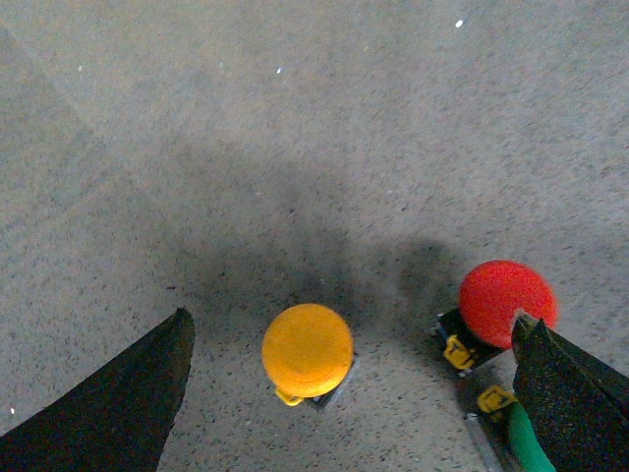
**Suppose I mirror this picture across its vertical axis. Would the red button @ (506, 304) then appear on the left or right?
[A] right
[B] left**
B

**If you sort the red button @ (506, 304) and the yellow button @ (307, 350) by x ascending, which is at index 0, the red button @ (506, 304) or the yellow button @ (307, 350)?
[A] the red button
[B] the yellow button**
B

